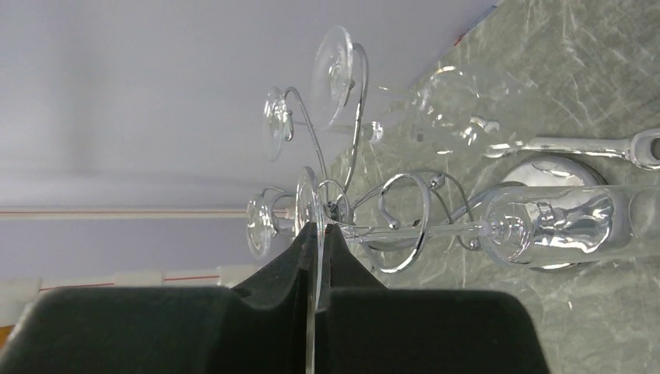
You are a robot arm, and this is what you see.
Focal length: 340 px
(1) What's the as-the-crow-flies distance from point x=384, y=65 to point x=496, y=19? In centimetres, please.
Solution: Around 19.0 centimetres, point to point.
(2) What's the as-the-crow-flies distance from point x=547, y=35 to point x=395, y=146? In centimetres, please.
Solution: Around 32.3 centimetres, point to point.
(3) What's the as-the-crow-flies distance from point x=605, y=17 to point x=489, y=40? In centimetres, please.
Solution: Around 15.1 centimetres, point to point.
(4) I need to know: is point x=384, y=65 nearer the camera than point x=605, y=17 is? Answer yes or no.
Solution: no
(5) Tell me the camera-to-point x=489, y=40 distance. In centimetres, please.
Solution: 51.2 centimetres or so.
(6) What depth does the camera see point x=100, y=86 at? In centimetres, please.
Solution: It's about 55.2 centimetres away.
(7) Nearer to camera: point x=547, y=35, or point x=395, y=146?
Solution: Point x=547, y=35 is in front.
